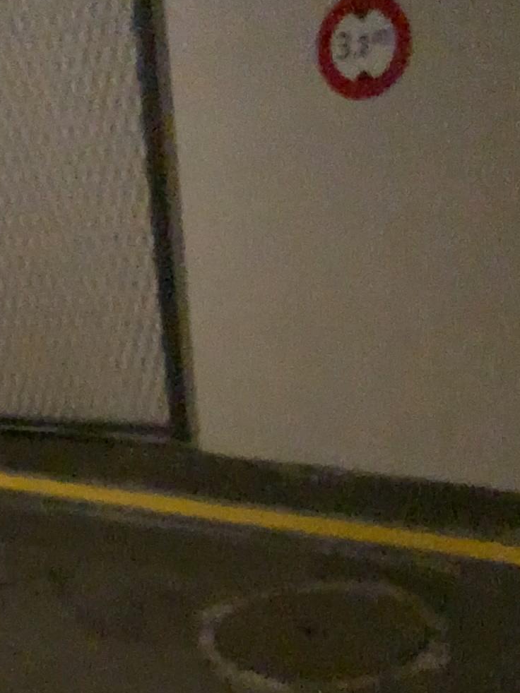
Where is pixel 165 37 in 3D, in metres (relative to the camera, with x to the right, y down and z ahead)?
(-0.42, -1.34, 4.99)

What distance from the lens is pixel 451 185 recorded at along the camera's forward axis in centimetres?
446

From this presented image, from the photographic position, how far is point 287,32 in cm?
469

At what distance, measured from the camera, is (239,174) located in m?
4.93

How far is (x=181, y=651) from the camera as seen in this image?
3259 mm

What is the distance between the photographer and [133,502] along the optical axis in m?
4.58

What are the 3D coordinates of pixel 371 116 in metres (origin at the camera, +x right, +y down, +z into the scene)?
(0.44, -0.91, 4.57)

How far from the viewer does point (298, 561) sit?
392 cm

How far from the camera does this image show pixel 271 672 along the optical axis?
3.11m

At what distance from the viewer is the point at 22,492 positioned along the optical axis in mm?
4784

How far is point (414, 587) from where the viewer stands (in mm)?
3658

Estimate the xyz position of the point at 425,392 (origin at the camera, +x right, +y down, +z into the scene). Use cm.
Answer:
(68, 19, 466)
